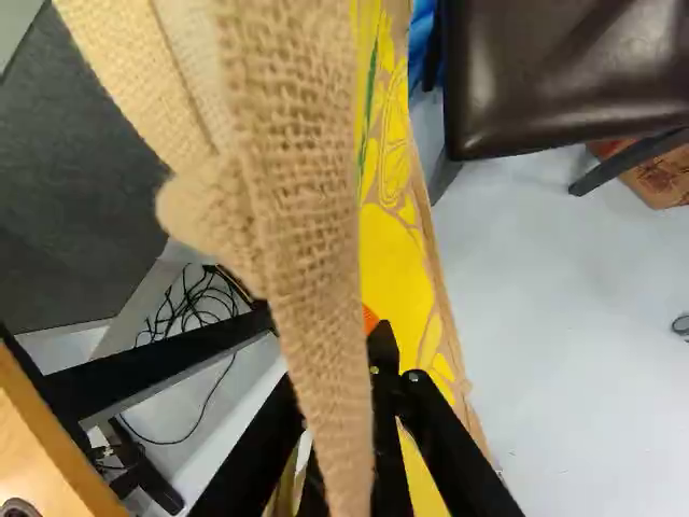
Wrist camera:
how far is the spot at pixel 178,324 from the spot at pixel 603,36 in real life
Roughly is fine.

139 centimeters

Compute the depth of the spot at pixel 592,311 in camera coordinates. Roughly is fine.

77 centimeters

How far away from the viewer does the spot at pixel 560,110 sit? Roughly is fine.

40 centimeters

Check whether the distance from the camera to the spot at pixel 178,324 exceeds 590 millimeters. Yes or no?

yes

